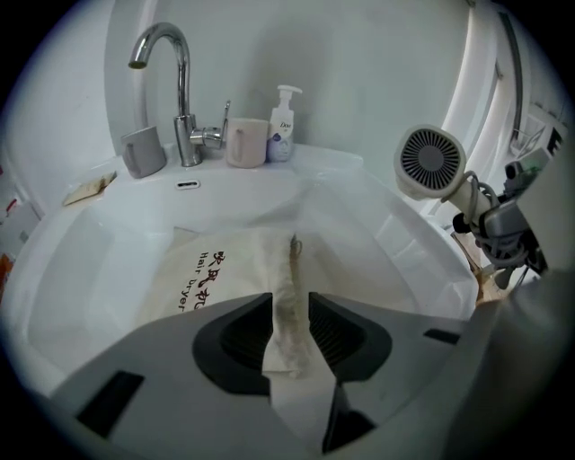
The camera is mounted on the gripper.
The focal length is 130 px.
Operator: Does the spot at pixel (373, 205) appear deeper in the image than the spot at pixel (239, 260)?
A: Yes B: No
Robot: A
Operator: Depth reading at the spot at pixel (367, 143)?
A: 79.8 centimetres B: 32.7 centimetres C: 20.9 centimetres D: 51.0 centimetres
Robot: D
Operator: I want the one farther from the camera, the spot at pixel (192, 295) or the spot at pixel (191, 204).
A: the spot at pixel (191, 204) B: the spot at pixel (192, 295)
Robot: A
Operator: What distance is the spot at pixel (336, 152) from the camera at?
A: 39.4 centimetres B: 17.8 centimetres C: 26.5 centimetres
Robot: A
Operator: Quick one: depth of the spot at pixel (202, 256)?
A: 22.3 centimetres B: 11.4 centimetres C: 5.8 centimetres
Robot: A
Operator: How far does the spot at pixel (373, 205) sit from the spot at pixel (336, 152)?
A: 42.2 centimetres B: 78.6 centimetres C: 12.2 centimetres D: 22.6 centimetres
Robot: D
